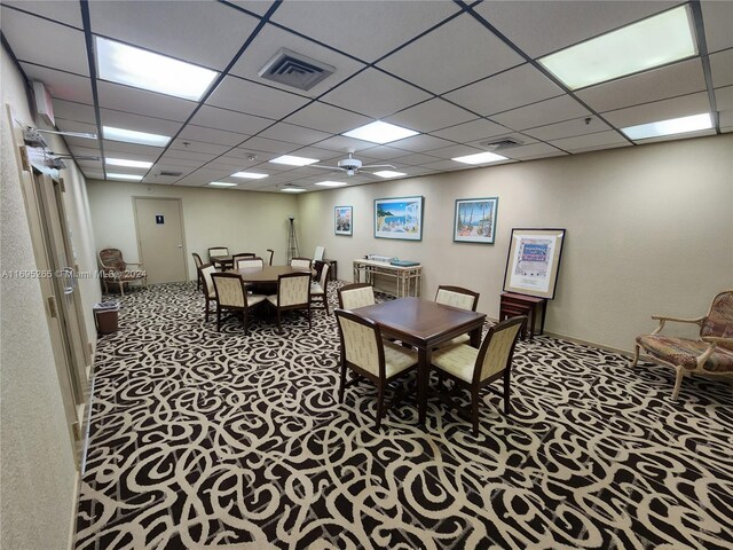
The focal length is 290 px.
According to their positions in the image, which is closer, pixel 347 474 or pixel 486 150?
pixel 347 474

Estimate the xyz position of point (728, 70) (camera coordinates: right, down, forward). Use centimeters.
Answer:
(220, -124, 179)

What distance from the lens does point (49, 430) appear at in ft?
4.42

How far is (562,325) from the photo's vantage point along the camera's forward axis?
425cm

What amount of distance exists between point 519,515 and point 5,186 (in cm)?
293

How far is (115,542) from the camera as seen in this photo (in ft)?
4.95

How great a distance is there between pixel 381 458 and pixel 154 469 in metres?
1.53

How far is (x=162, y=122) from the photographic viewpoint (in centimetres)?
278

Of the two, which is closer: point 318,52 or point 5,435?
point 5,435

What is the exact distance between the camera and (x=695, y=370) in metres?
2.75

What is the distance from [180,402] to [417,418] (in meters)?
2.12

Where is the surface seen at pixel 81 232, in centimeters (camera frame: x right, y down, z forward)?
(-394, -59, 407)

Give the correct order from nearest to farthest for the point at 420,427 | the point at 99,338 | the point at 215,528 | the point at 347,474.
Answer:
the point at 215,528, the point at 347,474, the point at 420,427, the point at 99,338

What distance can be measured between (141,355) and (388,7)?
165 inches

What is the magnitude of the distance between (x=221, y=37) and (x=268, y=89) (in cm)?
60

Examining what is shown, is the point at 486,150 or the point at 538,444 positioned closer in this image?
the point at 538,444

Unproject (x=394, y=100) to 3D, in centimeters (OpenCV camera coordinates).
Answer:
(22, -135, 227)

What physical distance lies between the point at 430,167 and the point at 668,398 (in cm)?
411

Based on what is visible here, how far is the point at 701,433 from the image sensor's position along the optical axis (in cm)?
235

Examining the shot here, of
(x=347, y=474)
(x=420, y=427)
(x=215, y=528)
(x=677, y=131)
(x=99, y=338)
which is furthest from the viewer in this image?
(x=99, y=338)

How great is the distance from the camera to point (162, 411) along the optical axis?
253 cm

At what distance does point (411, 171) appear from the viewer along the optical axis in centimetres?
535

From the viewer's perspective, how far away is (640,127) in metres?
2.84
